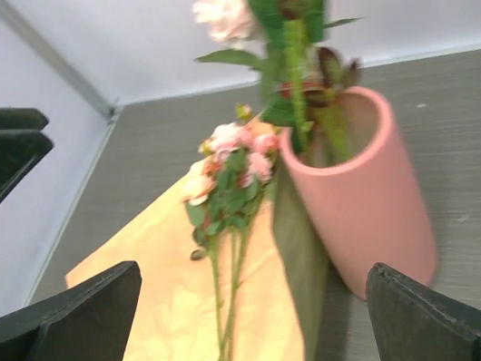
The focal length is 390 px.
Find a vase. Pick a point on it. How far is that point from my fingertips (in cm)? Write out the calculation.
Where the fingertips would meet: pixel (249, 270), depth ≈ 14.9 cm
Vase: pixel (359, 194), depth ≈ 30.1 cm
Ahead = object depth - fingertip depth = 30.1 - 14.9 = 15.2 cm
Right of the fingertips ≈ 8.1 cm
Down from the fingertips ≈ -4.0 cm
Straight-line distance = sqrt(ahead^2 + right^2 + down^2) = sqrt(15.2^2 + 8.1^2 + (-4.0)^2) = 17.7 cm
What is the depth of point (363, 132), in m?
0.34
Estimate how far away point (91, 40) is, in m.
0.85
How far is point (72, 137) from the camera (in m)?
0.97
